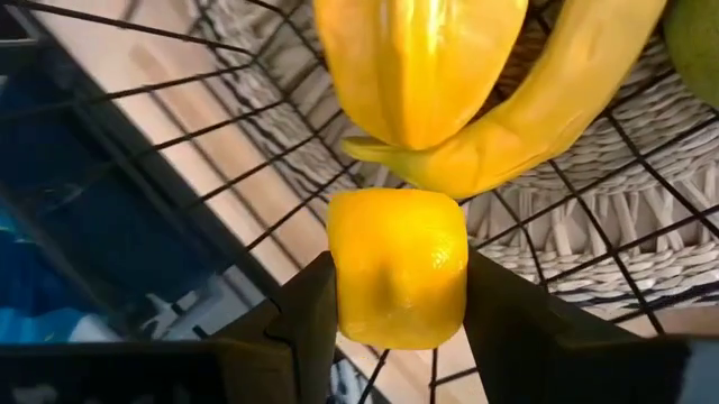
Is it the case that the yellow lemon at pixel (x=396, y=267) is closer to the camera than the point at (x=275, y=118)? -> Yes
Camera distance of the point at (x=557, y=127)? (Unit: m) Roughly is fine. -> 0.12 m from the camera.
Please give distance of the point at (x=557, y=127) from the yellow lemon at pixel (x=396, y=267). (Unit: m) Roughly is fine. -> It's about 0.08 m.
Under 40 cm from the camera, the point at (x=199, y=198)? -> Yes
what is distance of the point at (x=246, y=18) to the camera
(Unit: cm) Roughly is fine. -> Looks like 20 cm.
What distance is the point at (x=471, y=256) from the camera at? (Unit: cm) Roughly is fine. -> Around 10 cm.
